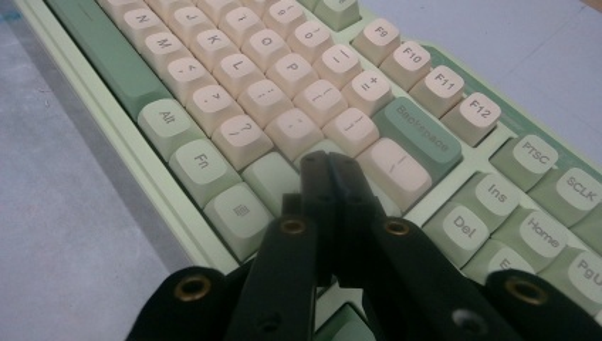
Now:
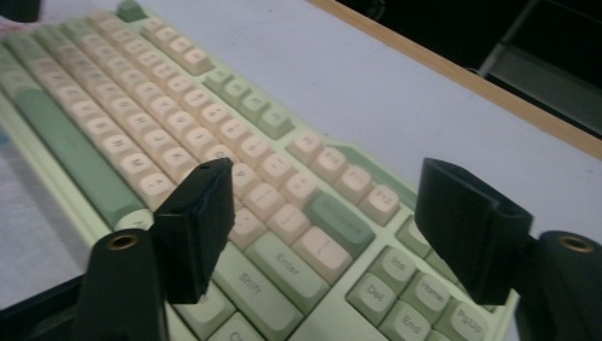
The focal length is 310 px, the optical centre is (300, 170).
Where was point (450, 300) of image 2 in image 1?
[565, 247]
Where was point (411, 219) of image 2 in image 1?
[511, 142]
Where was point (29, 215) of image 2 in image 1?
[44, 102]
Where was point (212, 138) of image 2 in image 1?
[258, 21]
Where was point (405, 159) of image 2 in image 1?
[490, 78]
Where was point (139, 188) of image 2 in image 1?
[167, 74]
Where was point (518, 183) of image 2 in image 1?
out of view
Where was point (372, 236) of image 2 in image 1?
[460, 157]
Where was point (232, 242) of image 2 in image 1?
[279, 149]
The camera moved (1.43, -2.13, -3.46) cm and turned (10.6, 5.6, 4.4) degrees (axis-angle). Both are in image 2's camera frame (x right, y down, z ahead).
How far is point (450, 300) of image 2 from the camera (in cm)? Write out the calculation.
In image 1: (565, 247)
Lens distortion: small
Without the rotation = (565, 247) rotated by (-10.6, -5.6, -4.4) degrees = (536, 283)
Disparity in x = 536 − 450 = 86 px
Pixels from centre = 536 − 300 = 236 px
Depth = (focal length × move right − pixels from centre × move ahead) / disparity = (310 × 1.43 − 236 × (-3.46)) / 86 = (443.3 − (-816.56)) / 86 = 1259.86 / 86 = 14.6 cm
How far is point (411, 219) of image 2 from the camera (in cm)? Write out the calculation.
In image 1: (511, 142)
Lens distortion: small
Without the rotation = (511, 142) rotated by (-10.6, -5.6, -4.4) degrees = (468, 185)
Disparity in x = 468 − 411 = 57 px
Pixels from centre = 468 − 300 = 168 px
Depth = (focal length × move right − pixels from centre × move ahead) / disparity = (310 × 1.43 − 168 × (-3.46)) / 57 = (443.3 − (-581.28)) / 57 = 1024.58 / 57 = 18.0 cm
